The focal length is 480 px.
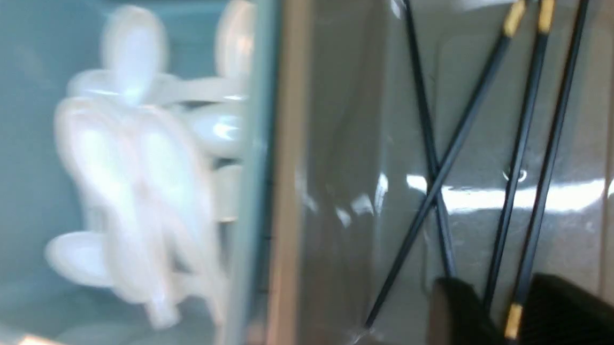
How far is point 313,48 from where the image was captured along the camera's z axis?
25.4cm

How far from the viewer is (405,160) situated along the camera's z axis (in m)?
0.314

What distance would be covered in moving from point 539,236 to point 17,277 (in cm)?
36.4

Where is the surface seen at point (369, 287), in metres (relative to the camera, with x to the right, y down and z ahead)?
(0.041, 0.075, 0.316)

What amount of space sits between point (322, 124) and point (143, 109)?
143 millimetres

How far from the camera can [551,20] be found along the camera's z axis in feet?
0.953

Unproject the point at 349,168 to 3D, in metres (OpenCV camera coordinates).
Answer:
(0.026, -0.002, 0.290)

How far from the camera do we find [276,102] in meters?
0.263

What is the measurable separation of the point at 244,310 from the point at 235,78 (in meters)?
0.164

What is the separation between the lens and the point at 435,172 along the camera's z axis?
30.6cm

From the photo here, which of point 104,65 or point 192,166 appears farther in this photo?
point 104,65

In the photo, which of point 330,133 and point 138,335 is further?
point 138,335

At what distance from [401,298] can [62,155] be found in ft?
0.925

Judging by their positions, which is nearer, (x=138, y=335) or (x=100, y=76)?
(x=138, y=335)

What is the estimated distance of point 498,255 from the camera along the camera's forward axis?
11.38 inches

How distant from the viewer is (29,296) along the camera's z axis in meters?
0.364

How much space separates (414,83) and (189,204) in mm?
172

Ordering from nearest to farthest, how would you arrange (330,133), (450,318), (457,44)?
(450,318) < (330,133) < (457,44)

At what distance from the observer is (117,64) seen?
36.4 cm

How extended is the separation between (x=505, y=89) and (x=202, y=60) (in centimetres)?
22.1

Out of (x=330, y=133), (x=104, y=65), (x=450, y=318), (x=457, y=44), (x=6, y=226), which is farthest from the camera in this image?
(x=104, y=65)

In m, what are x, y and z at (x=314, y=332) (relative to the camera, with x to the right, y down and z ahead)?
(0.004, 0.087, 0.260)

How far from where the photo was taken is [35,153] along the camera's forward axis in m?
0.372
